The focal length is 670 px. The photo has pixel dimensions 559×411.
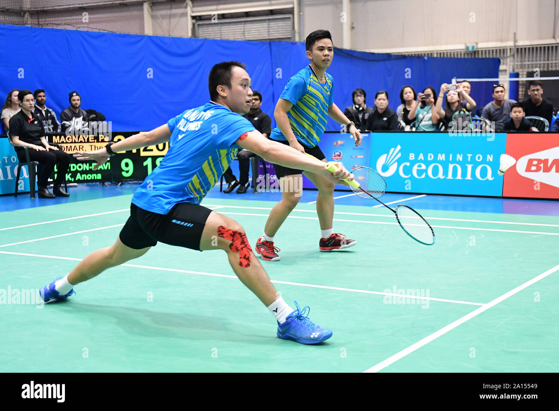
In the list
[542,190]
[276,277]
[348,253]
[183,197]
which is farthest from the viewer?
[542,190]

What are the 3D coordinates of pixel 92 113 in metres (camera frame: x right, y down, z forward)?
(-3.93, -1.93, 13.98)

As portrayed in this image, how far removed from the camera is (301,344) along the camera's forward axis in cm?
372

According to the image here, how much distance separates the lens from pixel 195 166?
12.5 feet

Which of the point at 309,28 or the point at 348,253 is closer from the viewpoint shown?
the point at 348,253

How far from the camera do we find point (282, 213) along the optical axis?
20.1 ft

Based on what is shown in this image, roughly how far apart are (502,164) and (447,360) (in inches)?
281

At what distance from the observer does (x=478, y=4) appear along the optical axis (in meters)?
22.7

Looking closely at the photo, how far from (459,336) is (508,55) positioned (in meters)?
20.9

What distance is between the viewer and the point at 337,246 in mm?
6492

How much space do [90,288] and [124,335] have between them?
1243 millimetres

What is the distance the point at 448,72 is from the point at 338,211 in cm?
1463

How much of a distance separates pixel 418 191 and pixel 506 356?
25.2 feet

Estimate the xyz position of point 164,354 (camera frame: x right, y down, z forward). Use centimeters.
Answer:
(-62, 80, 358)

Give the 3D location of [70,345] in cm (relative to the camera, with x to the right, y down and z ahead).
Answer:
(-118, 79, 375)

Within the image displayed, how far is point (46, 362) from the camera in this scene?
346cm

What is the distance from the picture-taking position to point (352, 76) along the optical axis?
19.8m

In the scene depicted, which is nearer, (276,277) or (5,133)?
(276,277)

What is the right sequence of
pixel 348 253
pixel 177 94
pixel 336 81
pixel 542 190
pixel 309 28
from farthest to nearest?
pixel 309 28 → pixel 336 81 → pixel 177 94 → pixel 542 190 → pixel 348 253

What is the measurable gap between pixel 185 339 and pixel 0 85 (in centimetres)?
1073

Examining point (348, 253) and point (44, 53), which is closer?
point (348, 253)

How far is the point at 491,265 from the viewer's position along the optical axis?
5.73 metres

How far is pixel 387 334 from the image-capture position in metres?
3.90
